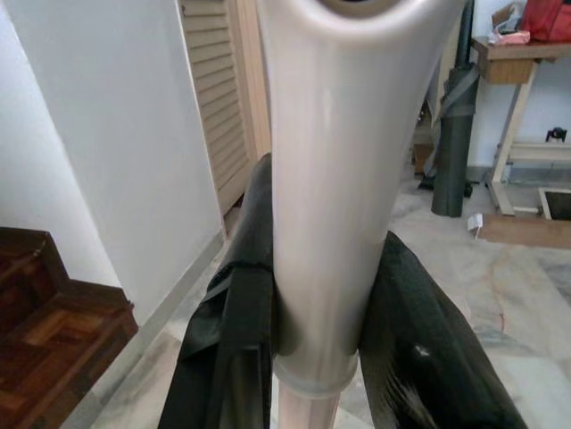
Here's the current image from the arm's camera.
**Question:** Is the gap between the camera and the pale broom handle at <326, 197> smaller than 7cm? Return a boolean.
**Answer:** true

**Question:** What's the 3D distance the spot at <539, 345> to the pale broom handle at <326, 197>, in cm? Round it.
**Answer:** Close to 119cm.

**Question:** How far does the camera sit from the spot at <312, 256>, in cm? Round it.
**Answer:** Looks like 6cm.

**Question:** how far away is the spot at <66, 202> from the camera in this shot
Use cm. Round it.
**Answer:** The depth is 85cm.

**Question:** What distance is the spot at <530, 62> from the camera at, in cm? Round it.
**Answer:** Approximately 117cm.

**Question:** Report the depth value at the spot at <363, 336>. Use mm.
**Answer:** Around 78mm.

